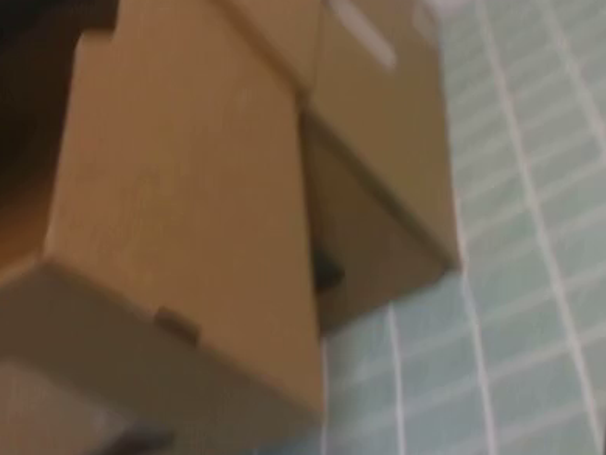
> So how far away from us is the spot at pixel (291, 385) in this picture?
319 millimeters
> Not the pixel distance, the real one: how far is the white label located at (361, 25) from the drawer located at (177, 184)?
270 millimeters
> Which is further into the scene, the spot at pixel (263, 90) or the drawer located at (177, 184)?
The spot at pixel (263, 90)
